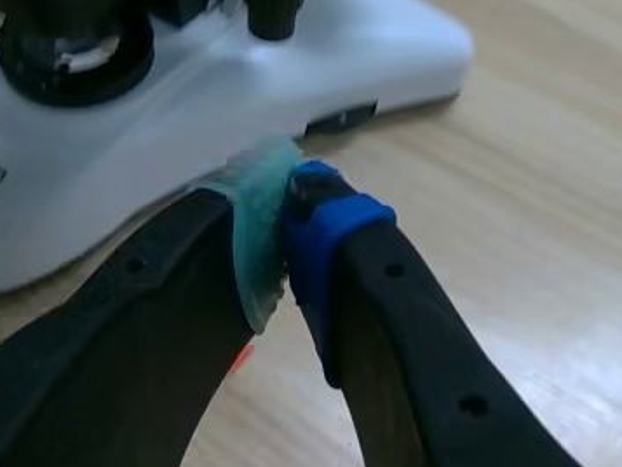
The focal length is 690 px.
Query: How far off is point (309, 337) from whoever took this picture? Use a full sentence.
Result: The range from the camera to point (309, 337) is 31.7 centimetres.
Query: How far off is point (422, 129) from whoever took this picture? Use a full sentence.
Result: The range from the camera to point (422, 129) is 38.9 centimetres.
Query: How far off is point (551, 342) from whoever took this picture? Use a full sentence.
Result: The range from the camera to point (551, 342) is 32.6 centimetres.
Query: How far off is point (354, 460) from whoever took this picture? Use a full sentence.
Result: The range from the camera to point (354, 460) is 29.2 centimetres.
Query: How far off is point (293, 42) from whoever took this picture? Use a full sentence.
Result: The range from the camera to point (293, 42) is 33.6 centimetres.
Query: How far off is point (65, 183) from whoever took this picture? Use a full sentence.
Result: The range from the camera to point (65, 183) is 28.1 centimetres.
